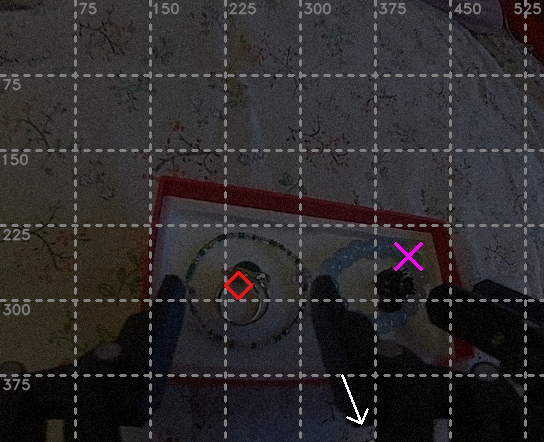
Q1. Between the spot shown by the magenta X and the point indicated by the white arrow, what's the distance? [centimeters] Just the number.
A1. 15.1

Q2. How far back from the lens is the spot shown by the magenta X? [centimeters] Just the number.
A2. 20.3

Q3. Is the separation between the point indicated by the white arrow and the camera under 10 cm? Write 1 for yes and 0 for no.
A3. 1

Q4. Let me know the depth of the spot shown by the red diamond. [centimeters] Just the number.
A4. 16.3

